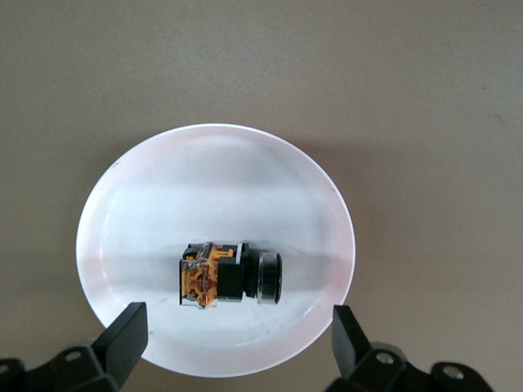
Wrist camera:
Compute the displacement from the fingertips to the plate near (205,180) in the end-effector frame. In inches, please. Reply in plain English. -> Seen from the gripper's frame, the fingertips reach the plate near (205,180) by moving 1.1 inches left, 2.5 inches up and 2.2 inches forward.
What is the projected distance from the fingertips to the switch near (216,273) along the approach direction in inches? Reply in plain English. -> Measured along the approach axis, the fingertips are short of the switch near (216,273) by 1.6 inches.
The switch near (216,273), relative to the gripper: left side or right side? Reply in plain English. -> The side of the gripper that the switch near (216,273) is on is the left.
